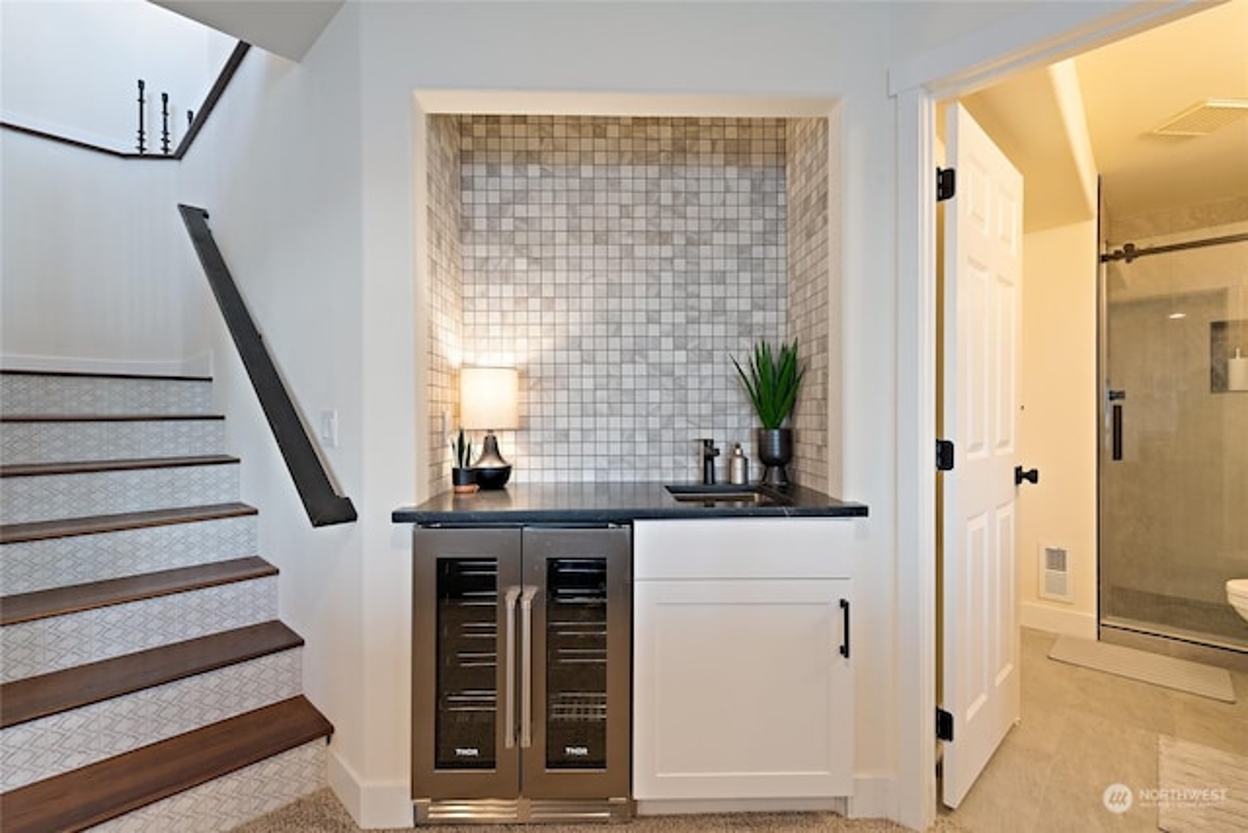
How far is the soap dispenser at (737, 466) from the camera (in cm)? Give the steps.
Edge pixels: (737, 442), (739, 484)
Actual size: about 16.5 cm
Size in the image = sqrt((739 - 737)^2 + (484 - 442)^2) = 42 px
Focal length: about 540 px
Depth = focal length * actual size / size in the image = 540 * 16.5 / 42 = 212.1 cm
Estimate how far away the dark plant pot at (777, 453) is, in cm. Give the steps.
Edge pixels: (777, 427), (778, 486)
Actual size: about 22.6 cm
Size in the image = sqrt((778 - 777)^2 + (486 - 427)^2) = 59 px
Depth = focal length * actual size / size in the image = 540 * 22.6 / 59 = 206.8 cm
